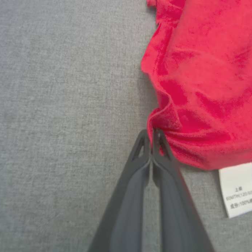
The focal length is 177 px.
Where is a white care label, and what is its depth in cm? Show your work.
Position in the image: (238, 189)
Opposite edges: (234, 166), (243, 214)
Apparent size = sqrt((243 - 234)^2 + (214 - 166)^2) = 49 px
True size: about 3.1 cm
Distance = focal length * true size / apparent size = 177 * 3.1 / 49 = 11.2 cm
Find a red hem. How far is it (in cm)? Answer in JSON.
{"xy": [167, 123], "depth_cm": 11.7}
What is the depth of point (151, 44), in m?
0.162
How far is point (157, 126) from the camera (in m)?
0.116
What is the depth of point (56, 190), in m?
0.104
